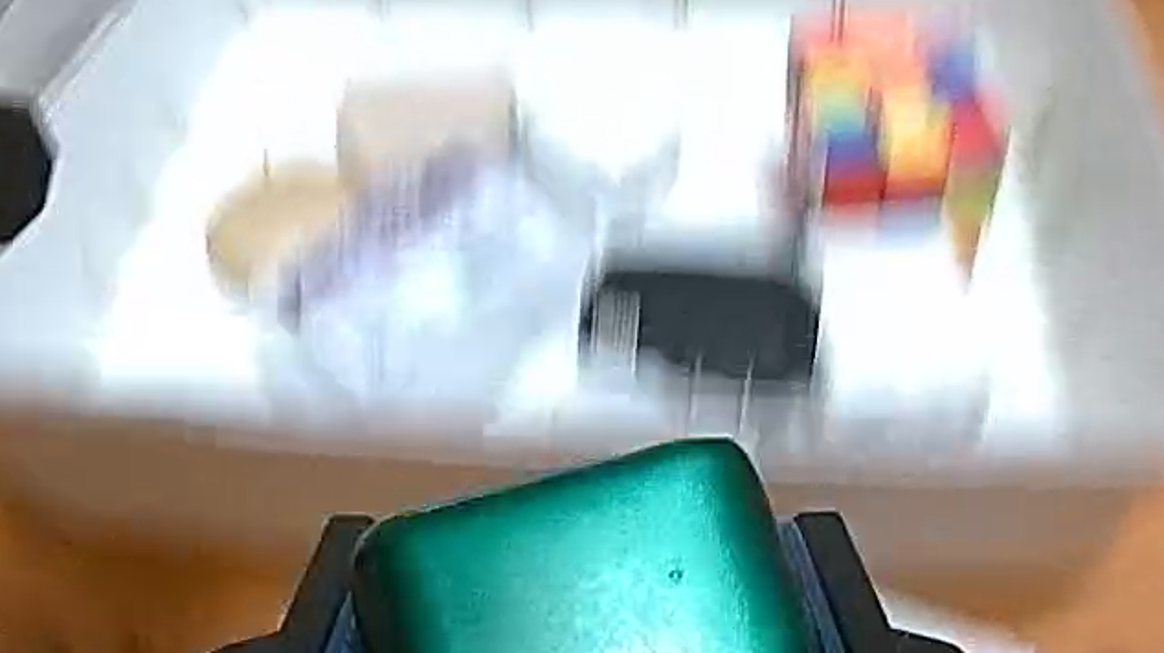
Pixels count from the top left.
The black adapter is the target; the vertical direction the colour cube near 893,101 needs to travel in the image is down.
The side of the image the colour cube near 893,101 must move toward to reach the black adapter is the left.
